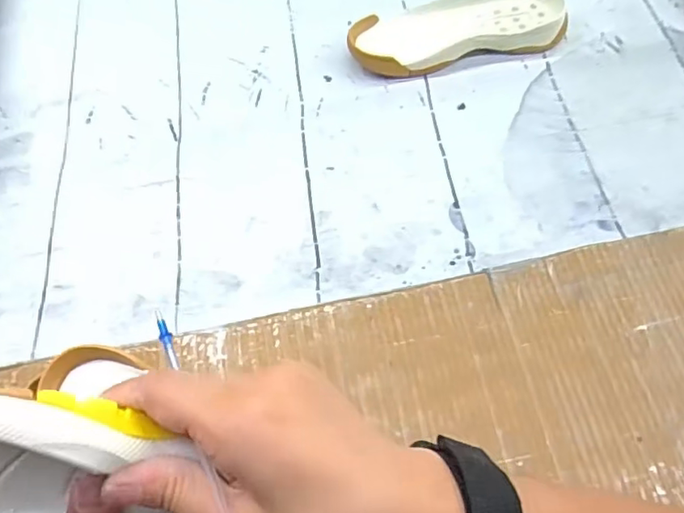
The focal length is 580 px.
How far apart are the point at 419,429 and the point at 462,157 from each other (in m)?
0.278

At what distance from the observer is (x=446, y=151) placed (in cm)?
56.8

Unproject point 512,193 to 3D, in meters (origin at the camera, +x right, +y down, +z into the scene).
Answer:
(0.158, -0.058, 0.541)

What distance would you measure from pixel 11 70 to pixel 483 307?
0.619 m

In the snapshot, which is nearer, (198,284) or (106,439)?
(106,439)

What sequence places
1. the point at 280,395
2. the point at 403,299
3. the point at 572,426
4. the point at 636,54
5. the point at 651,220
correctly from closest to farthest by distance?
1. the point at 280,395
2. the point at 572,426
3. the point at 403,299
4. the point at 651,220
5. the point at 636,54

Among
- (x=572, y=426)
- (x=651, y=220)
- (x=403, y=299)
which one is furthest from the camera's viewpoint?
(x=651, y=220)

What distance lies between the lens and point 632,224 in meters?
0.510

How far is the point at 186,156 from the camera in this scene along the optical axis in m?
0.600

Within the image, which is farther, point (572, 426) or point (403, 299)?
point (403, 299)

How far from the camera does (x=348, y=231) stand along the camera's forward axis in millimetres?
532

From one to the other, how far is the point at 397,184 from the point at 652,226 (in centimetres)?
22.8

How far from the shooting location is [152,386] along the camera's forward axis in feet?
0.671

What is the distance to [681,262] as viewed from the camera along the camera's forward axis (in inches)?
17.80

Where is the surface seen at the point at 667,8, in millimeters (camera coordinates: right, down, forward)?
(363, -276, 654)

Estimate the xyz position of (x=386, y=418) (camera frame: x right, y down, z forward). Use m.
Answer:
(0.032, 0.116, 0.409)

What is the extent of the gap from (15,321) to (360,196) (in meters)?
0.332

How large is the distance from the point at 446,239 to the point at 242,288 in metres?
0.187

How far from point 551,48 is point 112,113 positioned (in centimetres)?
48.3

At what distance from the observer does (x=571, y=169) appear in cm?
55.0

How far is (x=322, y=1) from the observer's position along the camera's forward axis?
70.6cm

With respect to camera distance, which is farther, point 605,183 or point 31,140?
point 31,140

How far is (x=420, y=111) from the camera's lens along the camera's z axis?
59.7 centimetres
